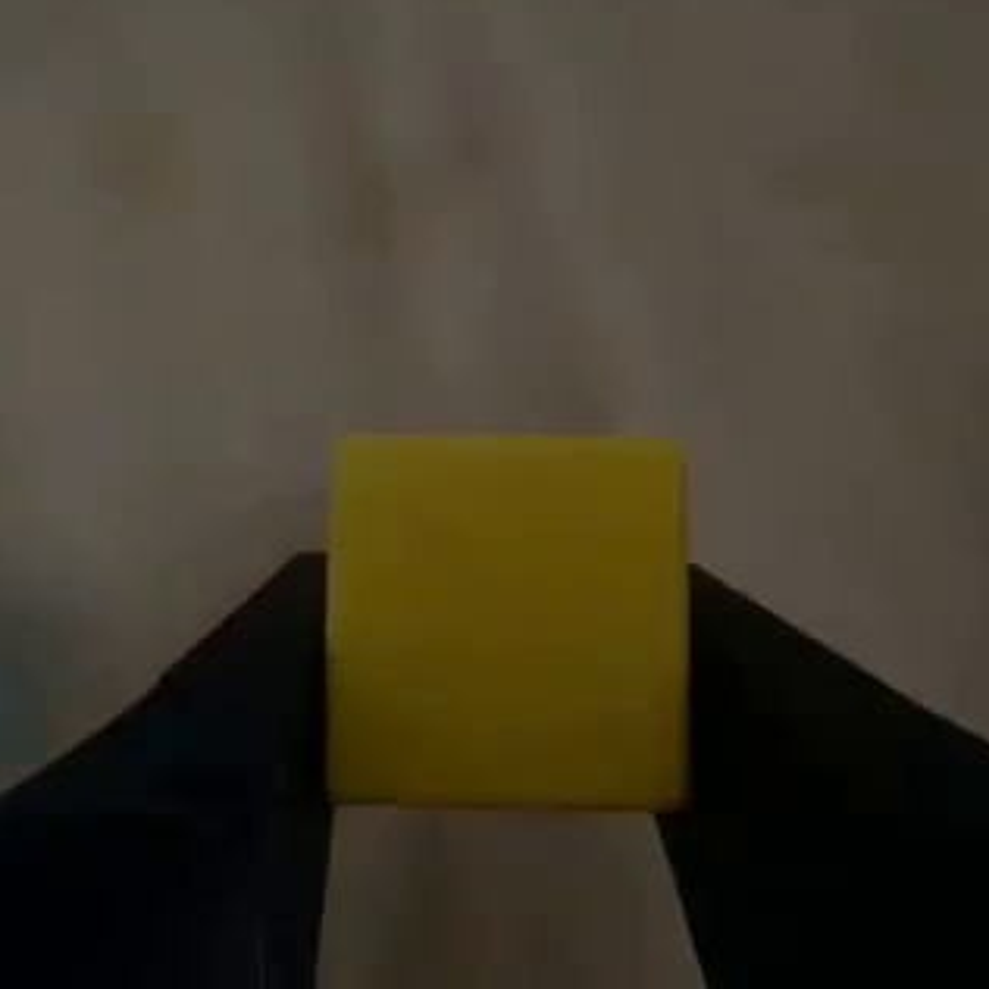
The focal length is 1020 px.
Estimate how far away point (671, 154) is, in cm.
25.0
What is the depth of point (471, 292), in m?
0.247
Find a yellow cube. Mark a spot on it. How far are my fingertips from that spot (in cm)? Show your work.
Where the fingertips would meet: at (498, 612), depth ≈ 11.0 cm
Yellow cube: at (505, 536), depth ≈ 8.1 cm
Ahead = object depth - fingertip depth = 8.1 - 11.0 = -2.9 cm
Right of the fingertips ≈ -0.2 cm
Down from the fingertips ≈ -1.1 cm
Straight-line distance = sqrt(ahead^2 + right^2 + down^2) = sqrt((-2.9)^2 + (-0.2)^2 + (-1.1)^2) = 3.1 cm
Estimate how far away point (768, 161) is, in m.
0.244
